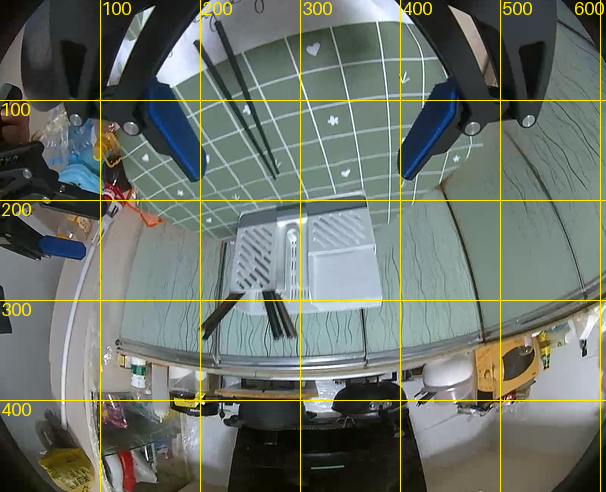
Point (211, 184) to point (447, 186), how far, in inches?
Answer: 36.9
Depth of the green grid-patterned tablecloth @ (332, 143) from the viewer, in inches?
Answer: 11.9
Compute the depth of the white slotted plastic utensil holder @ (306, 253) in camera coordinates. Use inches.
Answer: 14.4
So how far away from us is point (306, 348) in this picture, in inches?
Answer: 24.8
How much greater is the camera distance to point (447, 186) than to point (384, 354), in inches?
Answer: 10.0
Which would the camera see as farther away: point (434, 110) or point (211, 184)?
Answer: point (211, 184)
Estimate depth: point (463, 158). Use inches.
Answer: 12.0
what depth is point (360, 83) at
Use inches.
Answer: 8.7
